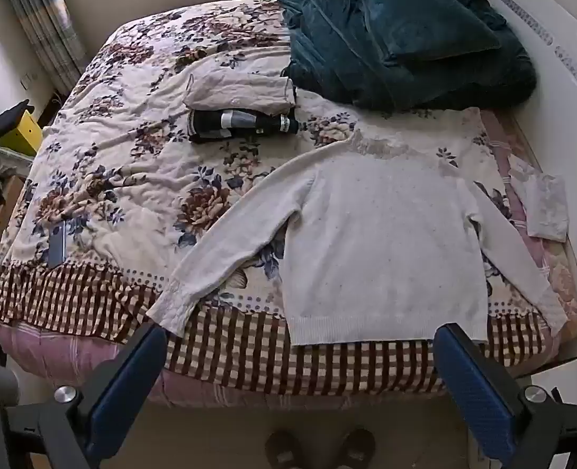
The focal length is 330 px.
How big is the depth gap between the surface at (54, 128) and the surface at (519, 364) (centimeters)? 50.1 cm.
distance camera the surface at (158, 1)
(Unit: centimeters) 157.3 cm.
Work out how far the surface at (290, 43) is from the camera's viewpoint. (Unit: centimeters) 119.0 cm.
what is distance of the surface at (198, 120) to the camera
(Unit: centimeters) 91.2 cm.
Compute the depth of the surface at (561, 182) in camera coordinates. (Unit: centimeters) 77.5 cm.
